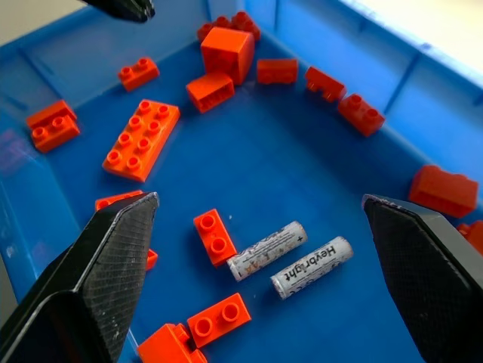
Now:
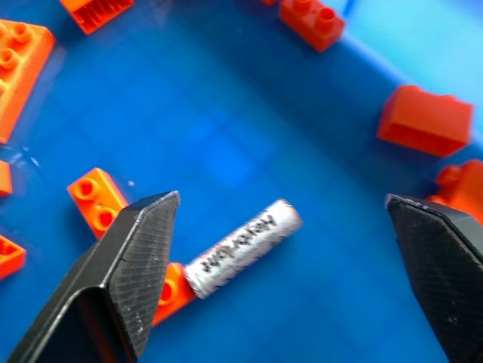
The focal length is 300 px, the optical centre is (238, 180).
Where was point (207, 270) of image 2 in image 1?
[288, 279]
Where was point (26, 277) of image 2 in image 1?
[157, 274]
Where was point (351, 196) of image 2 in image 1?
hidden
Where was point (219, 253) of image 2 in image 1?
[296, 269]
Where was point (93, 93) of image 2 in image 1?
[205, 153]
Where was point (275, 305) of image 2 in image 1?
[332, 313]
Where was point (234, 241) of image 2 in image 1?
[307, 261]
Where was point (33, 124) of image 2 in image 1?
[164, 170]
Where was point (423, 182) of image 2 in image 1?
hidden
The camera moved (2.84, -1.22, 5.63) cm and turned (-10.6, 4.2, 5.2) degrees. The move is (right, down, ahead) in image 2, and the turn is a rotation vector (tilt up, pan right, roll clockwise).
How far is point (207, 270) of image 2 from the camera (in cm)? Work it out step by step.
Same point in image 1: (288, 279)
Lens distortion: small
With the camera's turn undone = (288, 279) rotated by (10.6, -4.2, -5.2) degrees = (270, 216)
Parallax in x = 270 - 207 = 63 px
Pixels from centre = 270 - 238 = 32 px
Depth = (focal length * move right - pixels from centre * move ahead) / parallax = (300 * 2.84 - 32 * 5.63) / 63 = (852 - 180.16) / 63 = 671.84 / 63 = 10.7 cm
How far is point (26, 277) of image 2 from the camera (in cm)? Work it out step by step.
Same point in image 1: (157, 274)
Lens distortion: small
With the camera's turn undone = (157, 274) rotated by (10.6, -4.2, -5.2) degrees = (143, 225)
Parallax in x = 143 - 26 = 117 px
Pixels from centre = 143 - 238 = -95 px
Depth = (focal length * move right - pixels from centre * move ahead) / parallax = (300 * 2.84 - (-95) * 5.63) / 117 = (852 - (-534.85)) / 117 = 1386.85 / 117 = 11.9 cm
